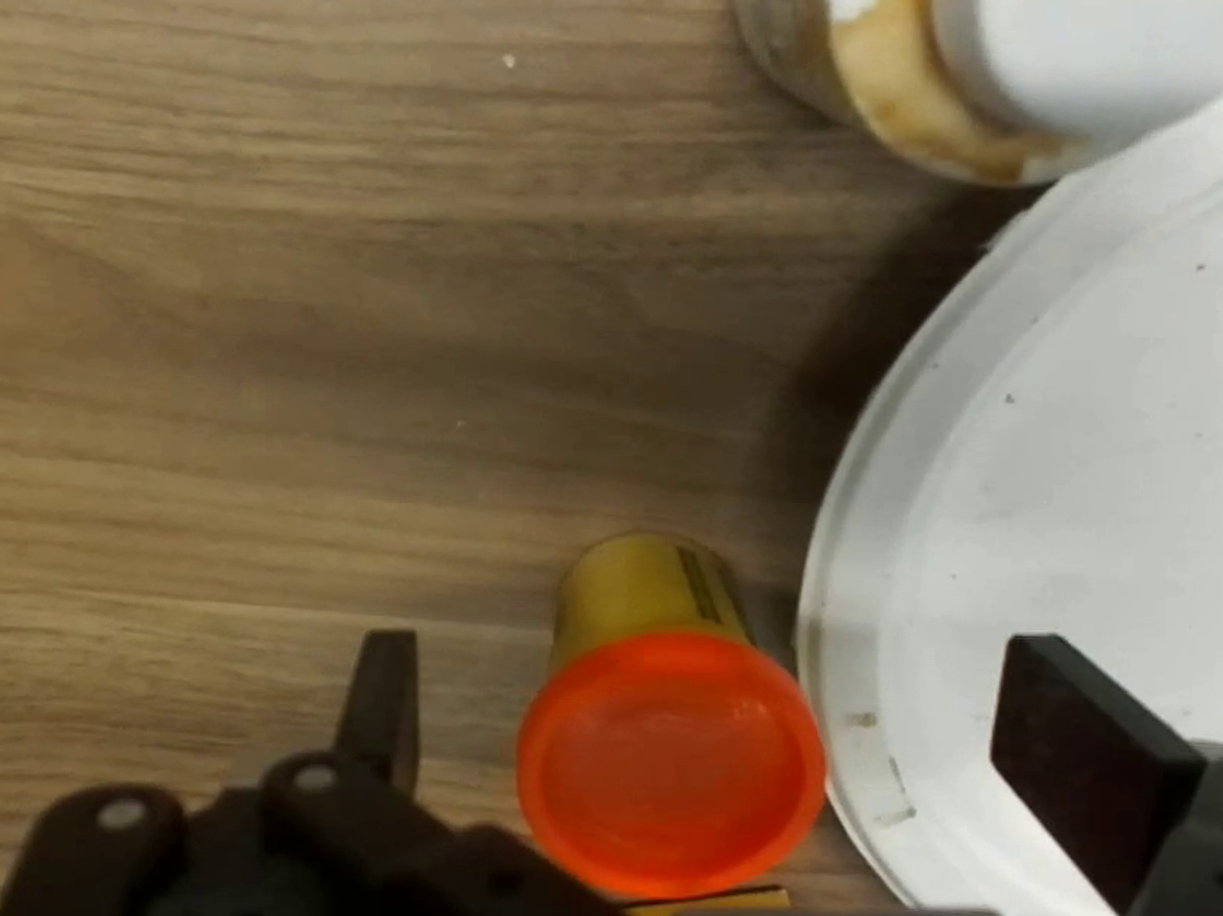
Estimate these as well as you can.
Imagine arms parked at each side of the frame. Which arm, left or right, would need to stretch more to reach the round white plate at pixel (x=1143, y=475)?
left
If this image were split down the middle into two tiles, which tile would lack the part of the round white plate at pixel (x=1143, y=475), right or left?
left
